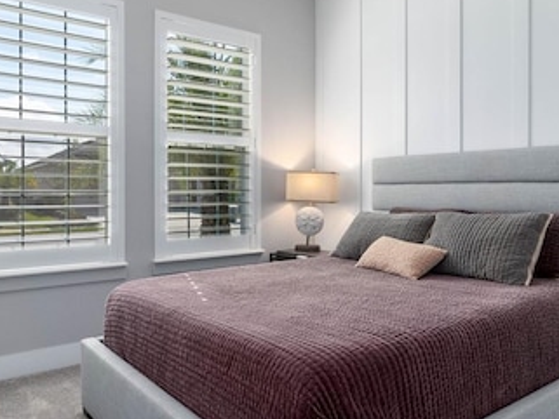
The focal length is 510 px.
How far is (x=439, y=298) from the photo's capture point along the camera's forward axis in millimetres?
1985

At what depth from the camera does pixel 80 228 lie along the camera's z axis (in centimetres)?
311

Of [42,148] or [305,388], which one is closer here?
[305,388]

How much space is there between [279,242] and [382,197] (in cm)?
98

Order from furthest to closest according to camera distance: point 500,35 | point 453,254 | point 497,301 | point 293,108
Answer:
1. point 293,108
2. point 500,35
3. point 453,254
4. point 497,301

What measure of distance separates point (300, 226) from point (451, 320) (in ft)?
7.72

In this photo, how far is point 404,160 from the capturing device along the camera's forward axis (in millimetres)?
3481

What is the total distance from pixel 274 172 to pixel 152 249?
1209 millimetres

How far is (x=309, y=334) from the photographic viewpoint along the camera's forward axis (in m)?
1.49

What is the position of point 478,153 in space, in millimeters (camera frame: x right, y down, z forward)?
(1189, -336, 3070)

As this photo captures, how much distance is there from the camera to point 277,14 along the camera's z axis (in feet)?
13.3

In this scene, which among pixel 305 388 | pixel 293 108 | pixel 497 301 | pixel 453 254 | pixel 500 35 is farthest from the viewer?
pixel 293 108

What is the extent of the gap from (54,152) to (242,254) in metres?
1.55

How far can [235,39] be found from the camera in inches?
150

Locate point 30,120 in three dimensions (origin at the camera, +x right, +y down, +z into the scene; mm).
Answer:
(-1446, -516, 2917)

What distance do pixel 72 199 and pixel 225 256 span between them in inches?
47.4

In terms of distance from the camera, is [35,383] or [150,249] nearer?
[35,383]

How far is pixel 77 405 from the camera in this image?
2531 millimetres

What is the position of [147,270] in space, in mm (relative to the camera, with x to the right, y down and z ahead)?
(-892, 409, 3405)

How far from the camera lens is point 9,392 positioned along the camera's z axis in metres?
2.69

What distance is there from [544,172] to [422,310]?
1.48m

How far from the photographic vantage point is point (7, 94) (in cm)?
284

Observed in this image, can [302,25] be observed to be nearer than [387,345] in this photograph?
No
